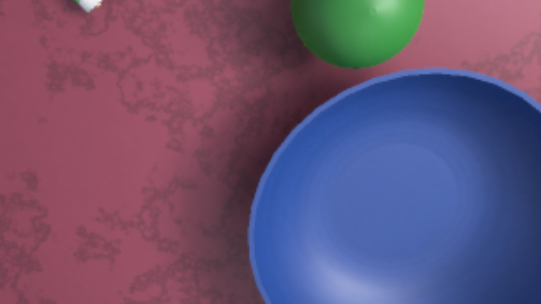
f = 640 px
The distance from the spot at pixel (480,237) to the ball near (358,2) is 19.0 centimeters.
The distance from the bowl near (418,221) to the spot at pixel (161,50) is 19.1 centimeters.
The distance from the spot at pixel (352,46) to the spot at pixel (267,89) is 7.8 centimeters.
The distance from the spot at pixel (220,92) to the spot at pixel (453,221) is 16.8 centimeters.
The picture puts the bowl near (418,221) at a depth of 41.4 centimeters.
